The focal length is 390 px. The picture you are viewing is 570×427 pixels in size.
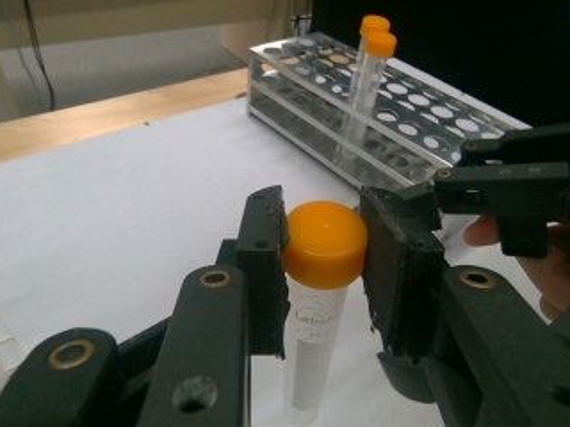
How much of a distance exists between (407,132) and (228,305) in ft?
0.87

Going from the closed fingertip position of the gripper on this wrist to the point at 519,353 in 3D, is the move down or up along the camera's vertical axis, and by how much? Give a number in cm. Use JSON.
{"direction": "down", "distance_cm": 1.7}

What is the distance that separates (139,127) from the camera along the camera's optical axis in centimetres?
38.4

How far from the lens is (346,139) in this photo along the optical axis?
0.33 m

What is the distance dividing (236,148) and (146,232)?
130 millimetres

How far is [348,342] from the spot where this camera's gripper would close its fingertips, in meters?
0.15

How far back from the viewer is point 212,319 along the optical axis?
60 millimetres

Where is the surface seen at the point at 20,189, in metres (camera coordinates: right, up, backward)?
(-0.211, 0.019, -0.304)

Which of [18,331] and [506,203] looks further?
[18,331]

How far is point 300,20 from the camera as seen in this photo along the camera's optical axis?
167.5cm

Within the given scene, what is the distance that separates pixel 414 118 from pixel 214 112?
0.700ft

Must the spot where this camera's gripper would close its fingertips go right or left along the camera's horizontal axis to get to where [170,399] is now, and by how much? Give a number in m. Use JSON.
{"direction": "left", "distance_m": 0.023}

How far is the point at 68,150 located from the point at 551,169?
1.178 ft

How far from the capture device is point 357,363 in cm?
23.2

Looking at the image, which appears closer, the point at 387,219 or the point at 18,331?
the point at 387,219

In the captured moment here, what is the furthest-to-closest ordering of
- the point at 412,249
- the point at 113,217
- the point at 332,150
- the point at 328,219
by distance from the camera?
the point at 332,150, the point at 113,217, the point at 328,219, the point at 412,249

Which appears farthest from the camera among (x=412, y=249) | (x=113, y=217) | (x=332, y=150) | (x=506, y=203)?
(x=332, y=150)

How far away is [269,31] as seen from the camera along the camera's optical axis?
5.462ft

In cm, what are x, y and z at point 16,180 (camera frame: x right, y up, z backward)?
(-21.8, 2.7, -31.0)

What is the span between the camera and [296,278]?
0.09 m

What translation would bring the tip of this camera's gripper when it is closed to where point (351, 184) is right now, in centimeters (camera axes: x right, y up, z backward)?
(5.2, 2.9, -24.3)

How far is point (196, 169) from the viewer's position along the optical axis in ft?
1.14

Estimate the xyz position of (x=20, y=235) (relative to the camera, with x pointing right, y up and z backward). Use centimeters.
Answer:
(-18.8, -1.6, -27.1)

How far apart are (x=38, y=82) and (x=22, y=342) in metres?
1.68

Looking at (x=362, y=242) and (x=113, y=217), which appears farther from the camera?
(x=113, y=217)

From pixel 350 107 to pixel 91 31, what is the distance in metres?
1.34

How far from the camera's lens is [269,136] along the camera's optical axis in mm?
398
